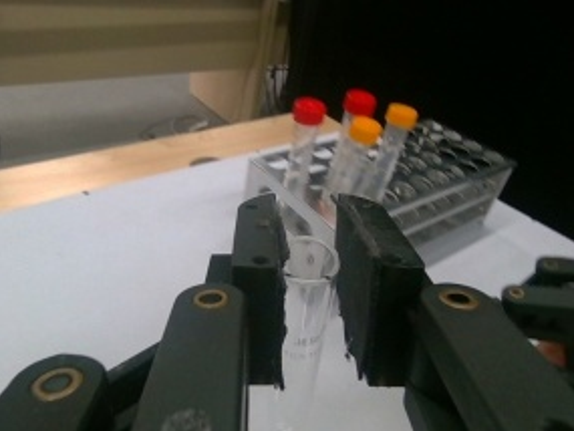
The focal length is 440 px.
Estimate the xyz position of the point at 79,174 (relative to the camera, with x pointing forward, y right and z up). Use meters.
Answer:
(0.445, -0.217, 0.043)

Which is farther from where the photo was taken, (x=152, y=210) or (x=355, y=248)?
(x=152, y=210)

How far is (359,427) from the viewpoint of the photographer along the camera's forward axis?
0.844ft

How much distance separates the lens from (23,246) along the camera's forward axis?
12.64 inches

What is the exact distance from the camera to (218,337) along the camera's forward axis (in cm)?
6.2

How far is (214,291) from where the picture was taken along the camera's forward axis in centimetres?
7.3

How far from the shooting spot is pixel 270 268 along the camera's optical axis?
8.0cm

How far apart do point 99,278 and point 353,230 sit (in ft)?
0.868

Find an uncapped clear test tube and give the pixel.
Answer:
[303,317]

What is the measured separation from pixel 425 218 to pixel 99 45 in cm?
140.1

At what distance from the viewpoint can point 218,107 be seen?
2170mm

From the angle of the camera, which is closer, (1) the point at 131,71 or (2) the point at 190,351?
(2) the point at 190,351

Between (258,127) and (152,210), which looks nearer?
(152,210)

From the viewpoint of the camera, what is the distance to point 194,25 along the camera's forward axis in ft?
5.185

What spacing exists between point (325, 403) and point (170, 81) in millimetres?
2498

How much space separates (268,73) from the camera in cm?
183.9

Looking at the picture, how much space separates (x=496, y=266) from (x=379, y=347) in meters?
0.372

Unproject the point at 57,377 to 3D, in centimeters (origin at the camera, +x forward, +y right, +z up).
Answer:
(5.6, -3.1, -2.2)
